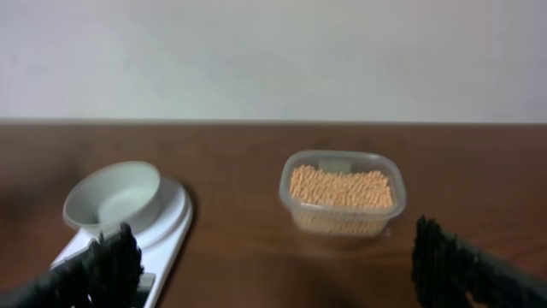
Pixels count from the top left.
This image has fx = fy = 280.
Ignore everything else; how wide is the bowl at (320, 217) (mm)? approximately 156 mm
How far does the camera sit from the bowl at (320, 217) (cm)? approximately 35.6 cm
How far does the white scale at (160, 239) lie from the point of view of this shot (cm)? approximately 36.3 cm
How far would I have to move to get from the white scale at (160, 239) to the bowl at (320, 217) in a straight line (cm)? approximately 21.1 cm
